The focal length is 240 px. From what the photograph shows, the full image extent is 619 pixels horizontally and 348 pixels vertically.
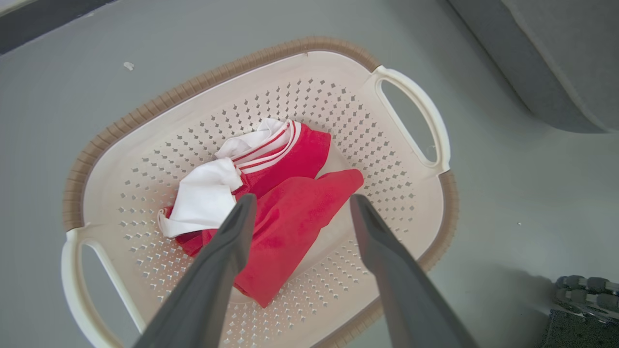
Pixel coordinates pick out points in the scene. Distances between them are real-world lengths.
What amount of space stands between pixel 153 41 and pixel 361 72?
33.0cm

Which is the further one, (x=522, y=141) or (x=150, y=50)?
(x=522, y=141)

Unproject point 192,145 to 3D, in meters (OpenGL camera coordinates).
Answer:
(-0.129, 0.027, -0.262)

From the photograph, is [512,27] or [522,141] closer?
[512,27]

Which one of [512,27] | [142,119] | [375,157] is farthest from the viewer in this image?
[512,27]

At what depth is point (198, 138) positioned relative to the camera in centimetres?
25.8

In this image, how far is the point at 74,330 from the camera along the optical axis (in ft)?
0.872

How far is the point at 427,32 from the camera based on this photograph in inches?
18.04

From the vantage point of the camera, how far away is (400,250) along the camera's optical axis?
7.3cm

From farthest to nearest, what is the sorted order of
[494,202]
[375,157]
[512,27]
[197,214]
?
[494,202] > [512,27] > [375,157] > [197,214]

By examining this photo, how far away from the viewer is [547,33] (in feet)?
0.940

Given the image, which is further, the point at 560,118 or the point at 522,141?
the point at 522,141

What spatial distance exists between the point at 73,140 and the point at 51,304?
0.208 metres

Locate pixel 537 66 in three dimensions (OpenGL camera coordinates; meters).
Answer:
(0.324, 0.147, -0.316)

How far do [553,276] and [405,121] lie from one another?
390mm

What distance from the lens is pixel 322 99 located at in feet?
0.919

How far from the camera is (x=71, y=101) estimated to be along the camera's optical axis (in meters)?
0.314

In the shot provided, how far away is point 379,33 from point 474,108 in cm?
23.0

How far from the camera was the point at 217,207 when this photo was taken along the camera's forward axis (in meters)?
0.241

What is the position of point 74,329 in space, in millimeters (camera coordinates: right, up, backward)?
(-283, -193, -266)

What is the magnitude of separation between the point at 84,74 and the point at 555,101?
2.226 feet

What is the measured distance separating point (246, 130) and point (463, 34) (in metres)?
0.488

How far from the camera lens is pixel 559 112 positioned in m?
0.326
